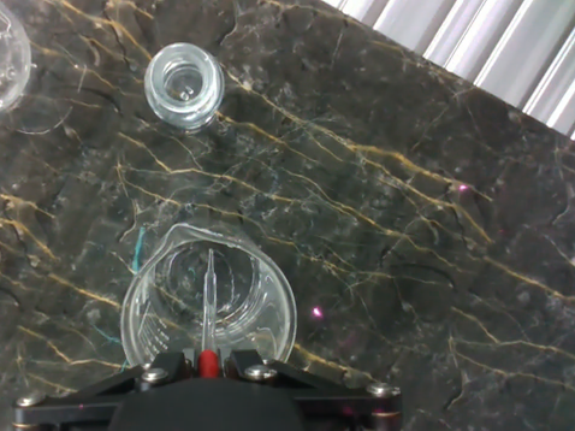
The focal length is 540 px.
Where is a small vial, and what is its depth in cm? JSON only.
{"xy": [184, 75], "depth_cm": 35.5}
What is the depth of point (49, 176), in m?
0.363
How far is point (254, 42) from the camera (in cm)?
35.9
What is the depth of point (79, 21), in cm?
35.5
